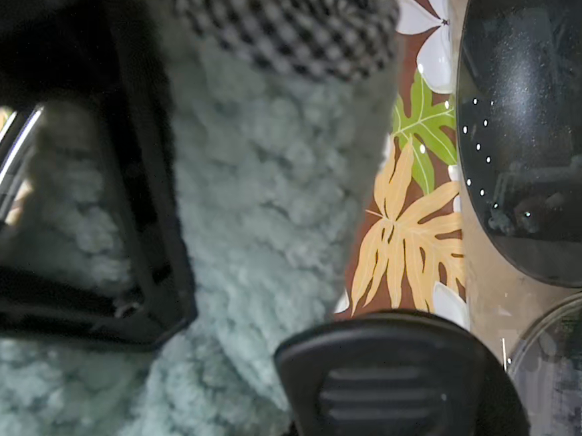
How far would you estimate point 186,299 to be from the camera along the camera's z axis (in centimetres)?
9.7

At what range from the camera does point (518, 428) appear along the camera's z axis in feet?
0.281

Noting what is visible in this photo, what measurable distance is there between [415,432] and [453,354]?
0.63 inches

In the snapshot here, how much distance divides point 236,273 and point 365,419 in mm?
33

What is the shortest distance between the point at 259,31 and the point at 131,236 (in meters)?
0.044

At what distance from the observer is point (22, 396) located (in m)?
0.094

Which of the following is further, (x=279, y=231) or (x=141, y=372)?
(x=141, y=372)

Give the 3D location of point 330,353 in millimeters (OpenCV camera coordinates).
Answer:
(7, 21, 76)

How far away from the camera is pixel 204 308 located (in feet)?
0.316

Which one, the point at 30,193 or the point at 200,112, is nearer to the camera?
the point at 200,112

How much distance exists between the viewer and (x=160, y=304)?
3.79 inches

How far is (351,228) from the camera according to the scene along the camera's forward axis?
7.4 cm

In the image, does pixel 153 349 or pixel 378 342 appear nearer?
pixel 378 342

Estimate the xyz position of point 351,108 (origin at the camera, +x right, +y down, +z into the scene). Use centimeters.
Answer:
(0.9, -1.4, 6.3)

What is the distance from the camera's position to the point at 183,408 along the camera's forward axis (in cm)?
9.1

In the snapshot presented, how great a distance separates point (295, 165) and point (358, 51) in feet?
0.057

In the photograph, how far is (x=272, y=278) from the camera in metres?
0.080

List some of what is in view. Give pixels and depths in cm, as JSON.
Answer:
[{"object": "cloth", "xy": [242, 188], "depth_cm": 7.3}]
